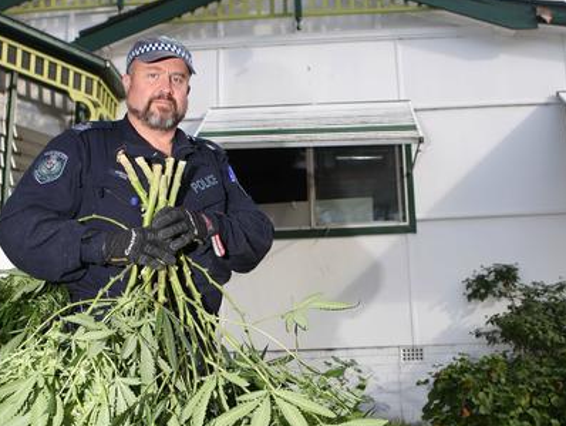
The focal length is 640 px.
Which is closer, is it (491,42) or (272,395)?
(272,395)

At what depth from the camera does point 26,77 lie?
22.9 feet

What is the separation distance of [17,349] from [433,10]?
7168 millimetres

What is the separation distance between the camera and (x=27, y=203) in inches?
82.5

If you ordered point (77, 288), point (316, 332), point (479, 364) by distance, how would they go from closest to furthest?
1. point (77, 288)
2. point (479, 364)
3. point (316, 332)

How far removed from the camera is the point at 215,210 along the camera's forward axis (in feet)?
7.91

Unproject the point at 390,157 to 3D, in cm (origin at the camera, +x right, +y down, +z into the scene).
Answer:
(125, -64, 765)

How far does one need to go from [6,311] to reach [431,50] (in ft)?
21.3

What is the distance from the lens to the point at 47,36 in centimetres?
703

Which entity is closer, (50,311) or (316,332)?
(50,311)

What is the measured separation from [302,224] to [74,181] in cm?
534

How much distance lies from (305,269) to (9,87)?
3.75m

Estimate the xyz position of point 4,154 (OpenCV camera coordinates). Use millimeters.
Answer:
(-2970, -619, 6827)

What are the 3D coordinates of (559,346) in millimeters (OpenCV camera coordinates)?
(2579, 1253, 6028)

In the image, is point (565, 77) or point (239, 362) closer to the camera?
point (239, 362)

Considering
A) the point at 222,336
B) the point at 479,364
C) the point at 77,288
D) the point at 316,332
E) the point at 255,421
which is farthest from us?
the point at 316,332

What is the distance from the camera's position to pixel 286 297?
7.18 metres

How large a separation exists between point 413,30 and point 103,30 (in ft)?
12.2

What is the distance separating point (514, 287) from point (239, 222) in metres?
5.34

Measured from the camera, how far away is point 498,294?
6889 millimetres

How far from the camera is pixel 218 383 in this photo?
5.25ft

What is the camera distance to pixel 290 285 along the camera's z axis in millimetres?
7162

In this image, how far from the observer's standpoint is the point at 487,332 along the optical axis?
677 cm
